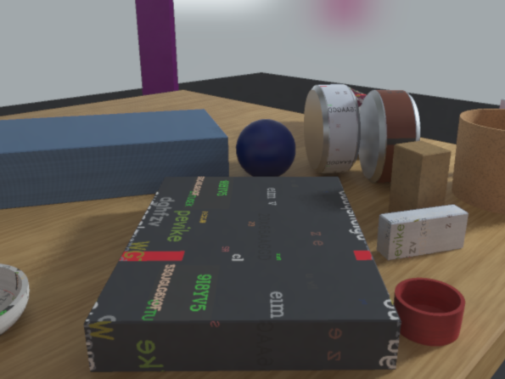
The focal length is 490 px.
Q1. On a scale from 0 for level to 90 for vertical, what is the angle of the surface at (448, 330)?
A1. Roughly 88°

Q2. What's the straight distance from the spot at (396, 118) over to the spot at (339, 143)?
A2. Roughly 5.5 cm

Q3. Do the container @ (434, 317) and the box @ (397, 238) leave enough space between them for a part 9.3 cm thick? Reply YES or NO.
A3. NO

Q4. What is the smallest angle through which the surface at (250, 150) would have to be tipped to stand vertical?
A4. Roughly 11°

